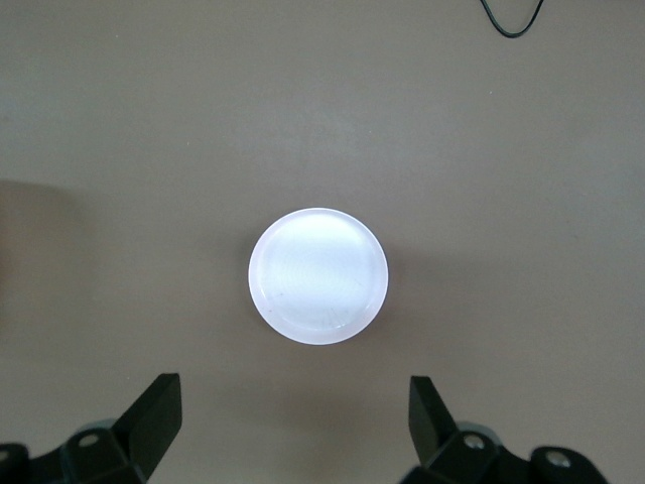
<question>Is 30 inches more than the distance from the fingertips to the round white plate at [318, 264]? (yes/no)</question>
<answer>yes</answer>
